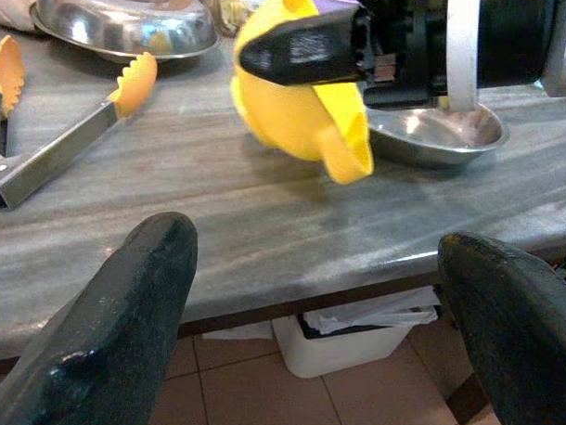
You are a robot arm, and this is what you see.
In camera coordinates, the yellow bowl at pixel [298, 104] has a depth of 20 centimeters.
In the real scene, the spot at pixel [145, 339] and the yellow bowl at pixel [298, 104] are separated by 16 centimeters, point to point.
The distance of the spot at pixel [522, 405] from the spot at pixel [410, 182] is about 22 centimeters.
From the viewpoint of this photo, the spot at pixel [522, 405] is 6 centimeters away.
